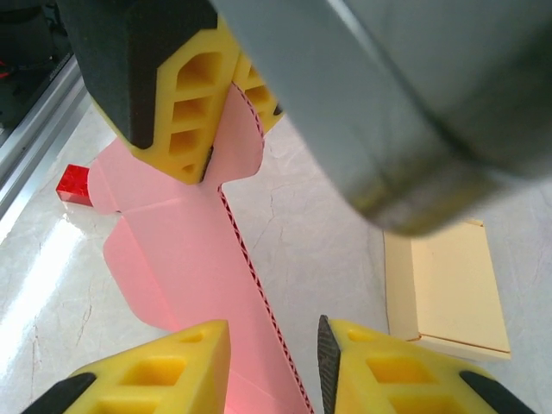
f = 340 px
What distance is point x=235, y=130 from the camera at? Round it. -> 9 cm
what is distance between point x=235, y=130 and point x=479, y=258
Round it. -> 38 cm
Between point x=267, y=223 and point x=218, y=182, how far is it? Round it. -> 26 cm
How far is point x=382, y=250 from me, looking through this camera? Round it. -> 40 cm
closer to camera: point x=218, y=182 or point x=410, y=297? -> Point x=218, y=182
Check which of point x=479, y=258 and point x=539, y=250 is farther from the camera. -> Point x=539, y=250
